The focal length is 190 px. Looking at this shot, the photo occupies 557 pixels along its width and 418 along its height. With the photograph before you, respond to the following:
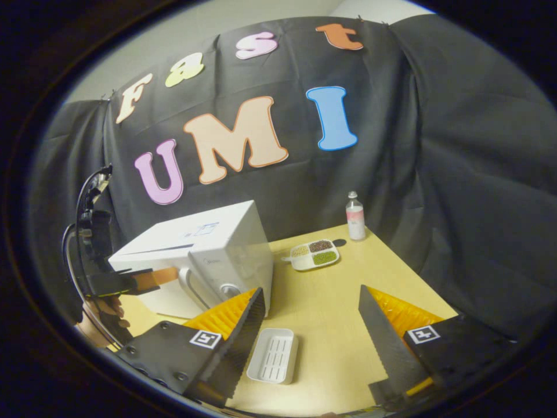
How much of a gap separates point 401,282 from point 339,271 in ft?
0.608

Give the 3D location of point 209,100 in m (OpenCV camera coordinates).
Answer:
(-0.309, -0.505, 0.607)

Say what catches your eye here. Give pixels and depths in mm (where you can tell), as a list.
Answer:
- white slotted tray (272, 356)
- small bottle (354, 216): 581 mm
- microwave (220, 244): 316 mm

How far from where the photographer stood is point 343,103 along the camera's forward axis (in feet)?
1.926

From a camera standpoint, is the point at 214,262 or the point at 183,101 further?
the point at 183,101

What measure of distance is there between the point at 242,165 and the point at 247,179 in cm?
6.3

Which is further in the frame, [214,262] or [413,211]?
[413,211]

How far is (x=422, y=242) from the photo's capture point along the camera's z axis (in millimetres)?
704

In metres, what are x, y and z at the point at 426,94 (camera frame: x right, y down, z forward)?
(0.576, -0.563, 0.434)

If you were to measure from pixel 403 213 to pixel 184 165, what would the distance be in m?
1.017

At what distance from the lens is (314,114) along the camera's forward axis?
2.012 feet

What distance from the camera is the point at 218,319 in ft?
0.298

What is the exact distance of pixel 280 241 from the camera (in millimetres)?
780

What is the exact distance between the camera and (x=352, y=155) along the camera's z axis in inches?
26.09

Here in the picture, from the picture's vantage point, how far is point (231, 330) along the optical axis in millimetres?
80

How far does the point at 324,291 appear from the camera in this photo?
1.399 ft

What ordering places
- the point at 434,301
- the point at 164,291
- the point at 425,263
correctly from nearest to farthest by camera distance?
the point at 434,301 < the point at 164,291 < the point at 425,263

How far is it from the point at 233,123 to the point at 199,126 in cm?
15.0
